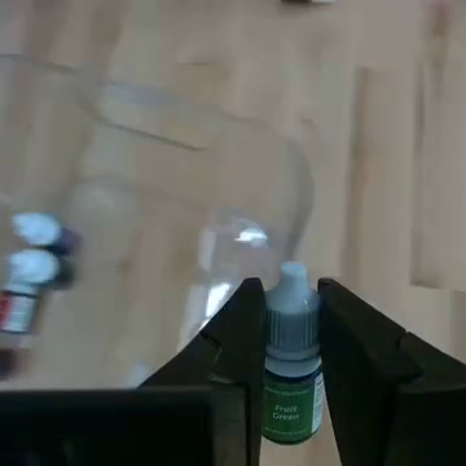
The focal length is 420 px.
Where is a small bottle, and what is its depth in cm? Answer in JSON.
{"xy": [36, 227], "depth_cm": 22.9}
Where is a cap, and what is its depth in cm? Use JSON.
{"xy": [293, 302], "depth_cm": 9.5}
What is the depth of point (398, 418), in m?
0.06
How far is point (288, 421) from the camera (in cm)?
10.0
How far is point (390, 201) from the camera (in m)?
0.28
